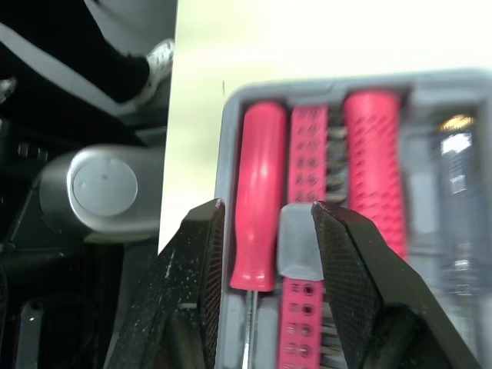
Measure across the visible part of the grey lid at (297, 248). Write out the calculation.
Real size ~ 3.1 cm
Edge pixels: (291, 203), (301, 278)
Size in the image = sqrt((301 - 291)**2 + (278 - 203)**2) = 76 px
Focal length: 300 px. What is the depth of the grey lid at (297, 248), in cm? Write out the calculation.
Depth = focal length * real size / size in the image = 300 * 3.1 / 76 = 12.2 cm
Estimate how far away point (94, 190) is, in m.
0.260
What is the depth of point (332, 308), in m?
0.082
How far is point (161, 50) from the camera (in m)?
0.972
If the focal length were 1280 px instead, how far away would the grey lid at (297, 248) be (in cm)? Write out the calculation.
Depth = focal length * real size / size in the image = 1280 * 3.1 / 76 = 52.2 cm
